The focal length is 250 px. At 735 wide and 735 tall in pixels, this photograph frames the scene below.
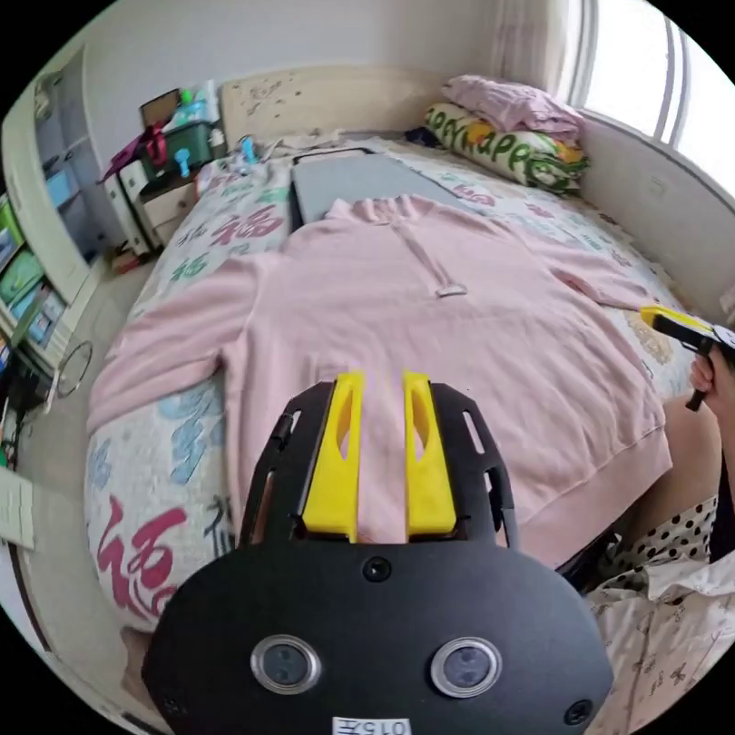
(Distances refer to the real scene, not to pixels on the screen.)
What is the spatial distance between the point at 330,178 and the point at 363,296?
0.815 meters

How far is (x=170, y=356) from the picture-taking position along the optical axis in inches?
15.54

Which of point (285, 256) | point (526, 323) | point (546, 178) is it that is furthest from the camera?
point (546, 178)

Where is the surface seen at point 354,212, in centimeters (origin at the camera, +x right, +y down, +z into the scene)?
(-4.1, -42.4, 62.8)

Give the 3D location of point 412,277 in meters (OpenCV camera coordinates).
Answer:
(0.083, -0.171, 0.460)

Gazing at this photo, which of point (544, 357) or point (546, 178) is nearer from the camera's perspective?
point (544, 357)

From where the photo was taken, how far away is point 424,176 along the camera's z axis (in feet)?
2.972

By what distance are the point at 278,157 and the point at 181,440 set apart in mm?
1864

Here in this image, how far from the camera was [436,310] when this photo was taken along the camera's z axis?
409mm

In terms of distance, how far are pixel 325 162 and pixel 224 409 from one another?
134.6 cm

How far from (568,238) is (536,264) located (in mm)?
457

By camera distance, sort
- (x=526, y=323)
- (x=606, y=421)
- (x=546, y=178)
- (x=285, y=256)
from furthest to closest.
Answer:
(x=546, y=178)
(x=285, y=256)
(x=526, y=323)
(x=606, y=421)

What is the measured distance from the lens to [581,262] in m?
0.597

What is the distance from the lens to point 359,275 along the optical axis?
47.1 cm

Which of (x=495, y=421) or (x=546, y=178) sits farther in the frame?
(x=546, y=178)

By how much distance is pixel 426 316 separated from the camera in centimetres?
40.3

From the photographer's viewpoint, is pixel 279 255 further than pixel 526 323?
Yes

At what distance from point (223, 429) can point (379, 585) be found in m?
0.363

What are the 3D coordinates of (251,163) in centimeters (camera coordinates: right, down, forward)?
(-78.5, -133.5, 126.9)

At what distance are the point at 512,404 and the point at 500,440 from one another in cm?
6.0

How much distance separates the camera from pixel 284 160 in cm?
124.6

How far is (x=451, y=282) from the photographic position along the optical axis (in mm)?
448

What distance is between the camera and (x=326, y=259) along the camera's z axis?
51.4cm
